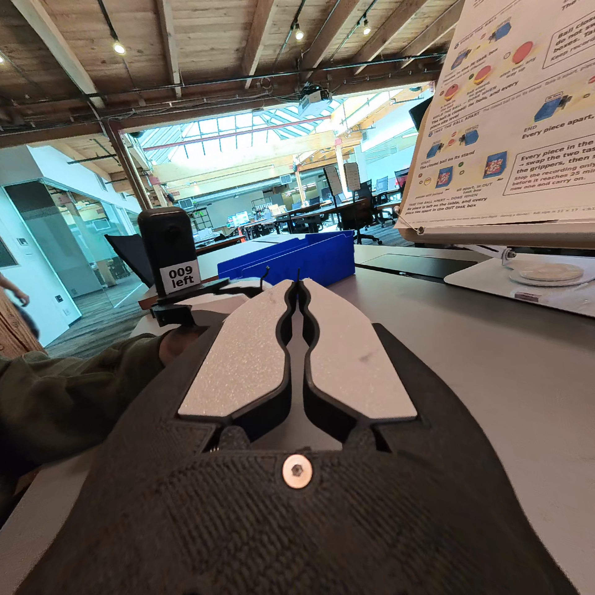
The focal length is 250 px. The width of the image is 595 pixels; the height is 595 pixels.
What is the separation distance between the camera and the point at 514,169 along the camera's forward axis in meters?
0.28

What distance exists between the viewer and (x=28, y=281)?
12.029 feet

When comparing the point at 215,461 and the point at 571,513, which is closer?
the point at 215,461

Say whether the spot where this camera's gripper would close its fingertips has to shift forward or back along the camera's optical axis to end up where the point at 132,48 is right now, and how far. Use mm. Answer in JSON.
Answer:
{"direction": "forward", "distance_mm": 3208}

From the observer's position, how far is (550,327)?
0.26 m

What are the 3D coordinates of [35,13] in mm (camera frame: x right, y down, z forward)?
(-2457, -2660, 2338)

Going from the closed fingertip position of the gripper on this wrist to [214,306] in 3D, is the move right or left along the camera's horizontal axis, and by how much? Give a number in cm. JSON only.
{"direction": "left", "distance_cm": 5.6}

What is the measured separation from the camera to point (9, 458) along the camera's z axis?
0.26 meters

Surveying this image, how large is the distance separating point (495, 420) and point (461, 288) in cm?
25.9

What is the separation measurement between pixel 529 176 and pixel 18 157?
612.0cm

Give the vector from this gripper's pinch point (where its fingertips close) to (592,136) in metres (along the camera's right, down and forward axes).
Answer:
(0.265, -0.137, 0.080)

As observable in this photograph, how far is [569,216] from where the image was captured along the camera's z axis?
0.734 feet

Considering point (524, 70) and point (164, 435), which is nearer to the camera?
point (164, 435)

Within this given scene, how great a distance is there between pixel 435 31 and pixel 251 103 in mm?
3772

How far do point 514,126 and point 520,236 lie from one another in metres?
0.13

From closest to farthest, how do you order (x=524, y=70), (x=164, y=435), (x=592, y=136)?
(x=164, y=435) < (x=592, y=136) < (x=524, y=70)

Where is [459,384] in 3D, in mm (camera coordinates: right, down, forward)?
(145, 78, 224)

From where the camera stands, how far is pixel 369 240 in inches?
173.17

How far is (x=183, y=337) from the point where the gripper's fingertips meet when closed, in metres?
0.15

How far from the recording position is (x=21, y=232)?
12.884 ft

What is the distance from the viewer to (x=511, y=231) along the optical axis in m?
0.26

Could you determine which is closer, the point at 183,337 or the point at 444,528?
the point at 444,528

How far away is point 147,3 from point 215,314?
4.57 m

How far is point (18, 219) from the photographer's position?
13.015 feet

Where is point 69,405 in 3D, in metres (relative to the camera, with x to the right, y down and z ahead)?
(-0.248, 0.117, 0.272)

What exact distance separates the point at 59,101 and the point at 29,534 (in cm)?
573.0

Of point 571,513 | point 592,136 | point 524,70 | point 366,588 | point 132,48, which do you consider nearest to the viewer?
point 366,588
